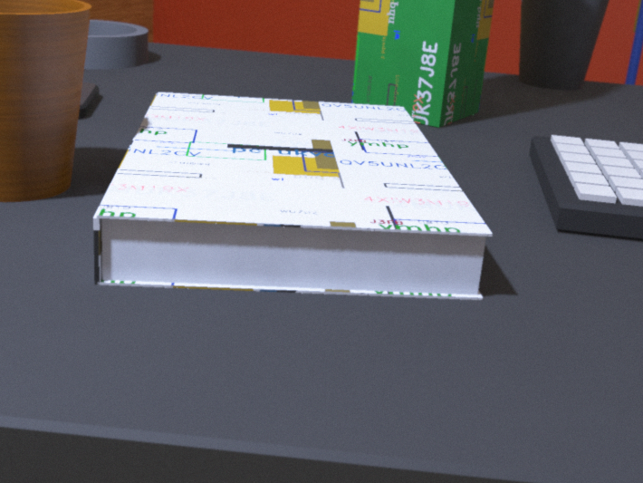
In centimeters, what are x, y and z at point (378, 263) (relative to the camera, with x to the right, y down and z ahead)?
(2.0, 0.8, 31.4)

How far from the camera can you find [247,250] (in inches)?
12.15

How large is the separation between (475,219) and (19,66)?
19.0 centimetres

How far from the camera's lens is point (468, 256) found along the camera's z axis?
31.5 cm

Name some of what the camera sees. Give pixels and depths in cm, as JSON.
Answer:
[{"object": "book", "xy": [286, 203], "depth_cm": 32.5}, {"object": "cup", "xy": [561, 23], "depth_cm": 70.5}]

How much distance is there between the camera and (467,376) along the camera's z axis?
266mm

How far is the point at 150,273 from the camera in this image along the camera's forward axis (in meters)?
0.31

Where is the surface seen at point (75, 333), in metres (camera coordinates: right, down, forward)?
(-0.076, 0.028, 0.273)

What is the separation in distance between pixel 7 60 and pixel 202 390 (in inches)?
7.00

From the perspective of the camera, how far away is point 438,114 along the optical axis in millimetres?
565

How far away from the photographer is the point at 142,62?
27.38 inches

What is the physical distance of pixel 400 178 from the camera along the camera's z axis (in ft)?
1.20

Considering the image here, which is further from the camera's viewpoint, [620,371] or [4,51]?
[4,51]

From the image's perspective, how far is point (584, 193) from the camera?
0.40 m

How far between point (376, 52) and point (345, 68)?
17.5 cm

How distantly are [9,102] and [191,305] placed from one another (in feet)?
0.42

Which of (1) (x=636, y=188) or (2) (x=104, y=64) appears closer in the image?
(1) (x=636, y=188)

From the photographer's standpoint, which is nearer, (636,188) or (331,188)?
(331,188)
